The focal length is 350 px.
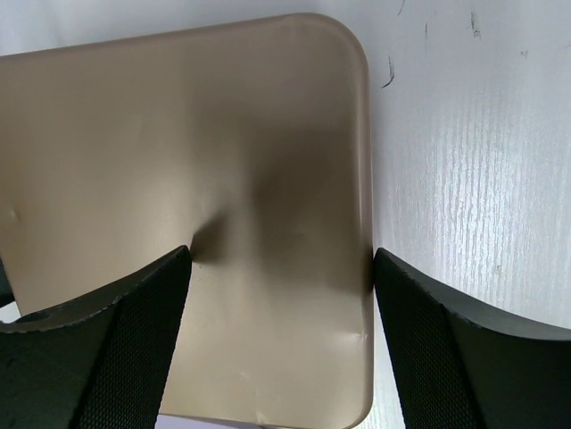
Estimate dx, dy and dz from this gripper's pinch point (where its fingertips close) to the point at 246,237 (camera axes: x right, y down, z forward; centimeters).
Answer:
(-1.4, -0.8, -0.2)

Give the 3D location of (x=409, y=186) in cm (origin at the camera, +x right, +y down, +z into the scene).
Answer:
(6.6, -1.5, 18.8)

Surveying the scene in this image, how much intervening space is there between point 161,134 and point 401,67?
0.119 meters

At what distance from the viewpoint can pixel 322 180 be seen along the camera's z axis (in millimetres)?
134

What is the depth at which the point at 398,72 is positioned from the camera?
0.173 m

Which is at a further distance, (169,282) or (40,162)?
(40,162)

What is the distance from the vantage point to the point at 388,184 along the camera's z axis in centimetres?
19.0

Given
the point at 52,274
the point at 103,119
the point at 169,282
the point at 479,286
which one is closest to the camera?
the point at 169,282

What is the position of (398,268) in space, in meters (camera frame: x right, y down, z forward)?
(0.038, 0.019, 0.120)

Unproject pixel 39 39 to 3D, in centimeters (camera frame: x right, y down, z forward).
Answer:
(-15.2, -10.7, 21.3)

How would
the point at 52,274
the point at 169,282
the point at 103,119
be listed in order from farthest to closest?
the point at 52,274, the point at 103,119, the point at 169,282

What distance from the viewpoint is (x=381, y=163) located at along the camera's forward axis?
0.188 metres

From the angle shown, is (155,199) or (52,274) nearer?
(155,199)

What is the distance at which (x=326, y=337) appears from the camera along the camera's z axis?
0.154 metres

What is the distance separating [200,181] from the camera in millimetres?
145

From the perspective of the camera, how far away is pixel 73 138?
151 millimetres

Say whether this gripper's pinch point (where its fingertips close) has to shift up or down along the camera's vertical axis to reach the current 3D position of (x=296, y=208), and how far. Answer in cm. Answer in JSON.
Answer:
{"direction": "up", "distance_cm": 2.0}

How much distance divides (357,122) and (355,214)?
3.4 centimetres

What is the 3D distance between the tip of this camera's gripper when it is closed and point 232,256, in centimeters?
2.1

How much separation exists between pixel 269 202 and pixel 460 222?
0.111 metres

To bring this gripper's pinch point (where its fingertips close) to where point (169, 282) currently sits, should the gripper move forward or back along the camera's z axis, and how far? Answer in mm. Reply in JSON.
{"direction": "back", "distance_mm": 25}

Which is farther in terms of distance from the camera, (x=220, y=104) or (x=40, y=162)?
(x=40, y=162)

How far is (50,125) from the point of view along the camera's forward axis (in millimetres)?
151

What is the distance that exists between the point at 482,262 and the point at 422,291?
117mm

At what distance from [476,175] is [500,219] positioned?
2.7cm

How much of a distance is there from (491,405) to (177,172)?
0.128m

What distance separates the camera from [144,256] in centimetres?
16.0
